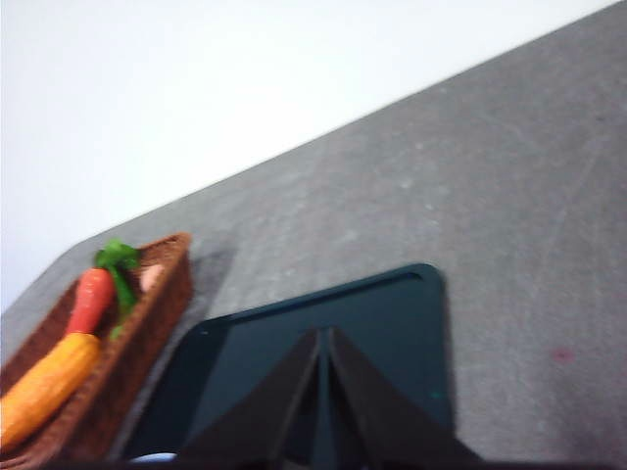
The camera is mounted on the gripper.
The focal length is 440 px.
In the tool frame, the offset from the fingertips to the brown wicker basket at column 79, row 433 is 18.6 cm to the left, 19.5 cm down and 15.8 cm forward.
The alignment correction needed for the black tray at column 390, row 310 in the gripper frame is 5.2 cm to the right and 10.5 cm down.
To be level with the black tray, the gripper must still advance 18.9 cm.
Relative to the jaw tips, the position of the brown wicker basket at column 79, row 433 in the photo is lower.
